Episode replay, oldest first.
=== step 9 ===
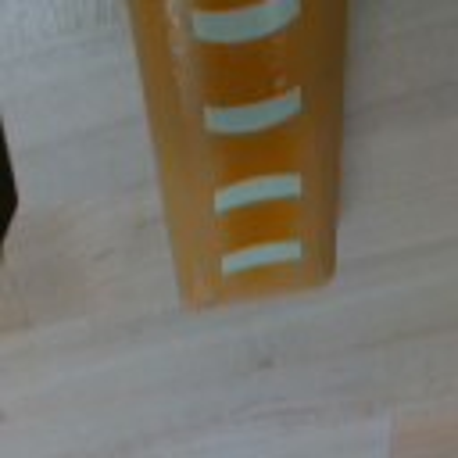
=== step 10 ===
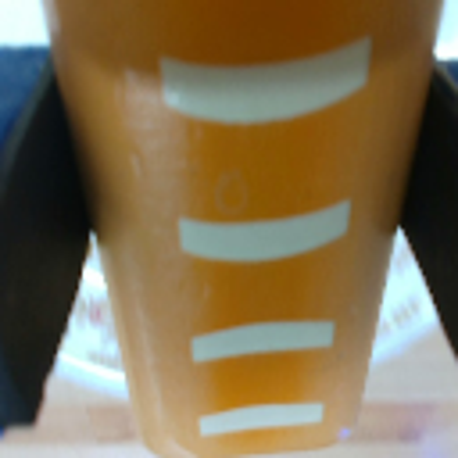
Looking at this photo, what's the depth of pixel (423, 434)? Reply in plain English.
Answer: Somewhere near 0.270 m.
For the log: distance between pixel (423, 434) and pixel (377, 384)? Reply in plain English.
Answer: Around 0.054 m, point to point.
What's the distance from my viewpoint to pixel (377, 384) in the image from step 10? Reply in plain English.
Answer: 0.245 m or so.
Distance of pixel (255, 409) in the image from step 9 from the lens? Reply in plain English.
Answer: It's roughly 0.189 m from the lens.
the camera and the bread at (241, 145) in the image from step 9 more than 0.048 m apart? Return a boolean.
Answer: true
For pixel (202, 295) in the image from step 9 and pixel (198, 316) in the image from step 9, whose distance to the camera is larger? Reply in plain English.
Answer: Pixel (198, 316) in the image from step 9, by depth.
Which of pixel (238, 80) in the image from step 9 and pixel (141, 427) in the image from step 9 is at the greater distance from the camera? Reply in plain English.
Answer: I'd go with pixel (141, 427) in the image from step 9.
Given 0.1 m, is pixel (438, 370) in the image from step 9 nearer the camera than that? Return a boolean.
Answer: false
